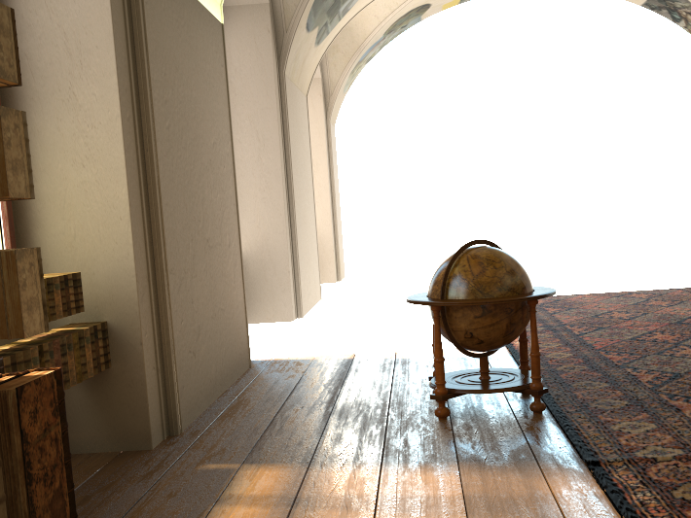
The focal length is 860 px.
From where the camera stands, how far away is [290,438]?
6754 mm

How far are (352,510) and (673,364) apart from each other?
15.5 ft

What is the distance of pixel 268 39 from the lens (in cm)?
1436

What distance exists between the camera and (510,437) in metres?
6.29

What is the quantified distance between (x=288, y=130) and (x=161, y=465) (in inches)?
369

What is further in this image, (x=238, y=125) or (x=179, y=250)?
(x=238, y=125)

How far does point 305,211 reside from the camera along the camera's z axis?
53.8 feet

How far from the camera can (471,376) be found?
7.53m

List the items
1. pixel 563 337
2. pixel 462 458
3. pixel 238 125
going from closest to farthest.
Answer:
1. pixel 462 458
2. pixel 563 337
3. pixel 238 125

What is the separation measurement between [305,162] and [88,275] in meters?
10.4

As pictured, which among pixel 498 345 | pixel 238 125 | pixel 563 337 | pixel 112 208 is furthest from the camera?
pixel 238 125

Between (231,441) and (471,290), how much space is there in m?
2.26

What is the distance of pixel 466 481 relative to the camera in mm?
5341

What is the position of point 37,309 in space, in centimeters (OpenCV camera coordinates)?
(-94, 16, 270)

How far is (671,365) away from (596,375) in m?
0.85

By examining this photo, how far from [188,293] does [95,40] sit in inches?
90.8

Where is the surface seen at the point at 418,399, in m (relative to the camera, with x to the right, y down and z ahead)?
(0.66, 1.29, 7.83)

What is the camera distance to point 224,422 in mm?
7498

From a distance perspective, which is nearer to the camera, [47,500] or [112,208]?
[47,500]

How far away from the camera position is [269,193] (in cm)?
1450

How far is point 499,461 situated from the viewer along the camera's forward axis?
5.73m

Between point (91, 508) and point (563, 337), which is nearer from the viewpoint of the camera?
point (91, 508)

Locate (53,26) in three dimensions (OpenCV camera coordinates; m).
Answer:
(-2.17, -1.72, 6.63)
